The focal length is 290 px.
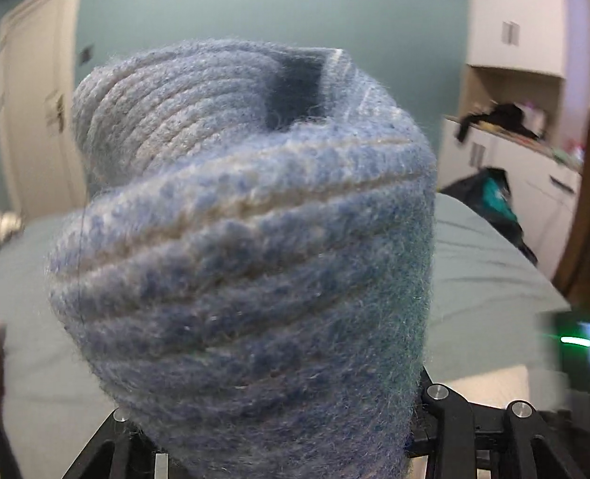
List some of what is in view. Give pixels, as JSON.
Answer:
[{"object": "bed", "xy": [481, 264]}, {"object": "knit garment", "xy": [246, 274]}]

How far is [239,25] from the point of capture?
1.334 m

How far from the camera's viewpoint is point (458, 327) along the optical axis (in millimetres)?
466

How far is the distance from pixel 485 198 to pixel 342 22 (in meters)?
1.233

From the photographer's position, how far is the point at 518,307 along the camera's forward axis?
505mm

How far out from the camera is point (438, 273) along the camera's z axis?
0.615 m

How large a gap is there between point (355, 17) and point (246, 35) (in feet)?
2.070

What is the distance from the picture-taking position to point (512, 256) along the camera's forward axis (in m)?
0.691

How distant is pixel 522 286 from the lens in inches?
22.33

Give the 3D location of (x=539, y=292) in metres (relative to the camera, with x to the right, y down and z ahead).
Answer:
(0.629, 0.128, 0.541)

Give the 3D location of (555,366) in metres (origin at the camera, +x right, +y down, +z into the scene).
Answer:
(0.499, 0.238, 0.346)

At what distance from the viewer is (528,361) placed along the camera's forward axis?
1.225ft

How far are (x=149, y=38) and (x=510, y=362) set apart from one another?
225.7 centimetres

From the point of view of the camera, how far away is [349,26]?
1308 millimetres

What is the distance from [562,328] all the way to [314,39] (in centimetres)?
171.8
